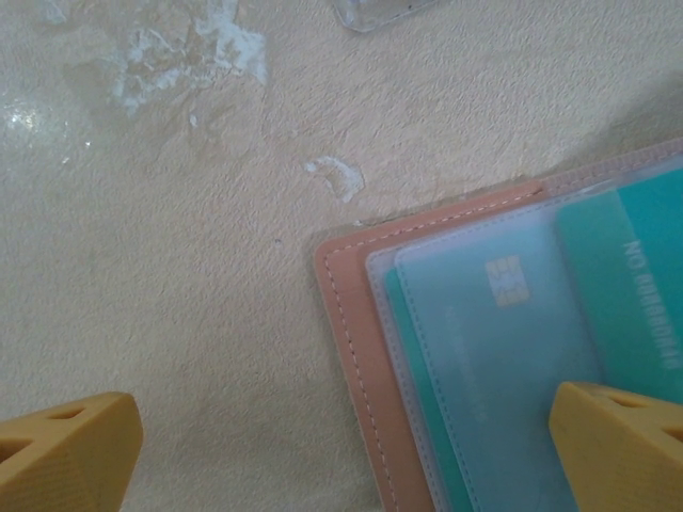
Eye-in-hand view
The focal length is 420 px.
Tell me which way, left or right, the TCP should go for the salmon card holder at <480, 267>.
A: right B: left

A

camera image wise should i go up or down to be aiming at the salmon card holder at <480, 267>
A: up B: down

A

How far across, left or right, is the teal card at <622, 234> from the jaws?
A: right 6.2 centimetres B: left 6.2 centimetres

A

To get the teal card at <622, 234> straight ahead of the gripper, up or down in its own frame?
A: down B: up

B

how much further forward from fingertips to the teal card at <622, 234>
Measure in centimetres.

1.5 centimetres

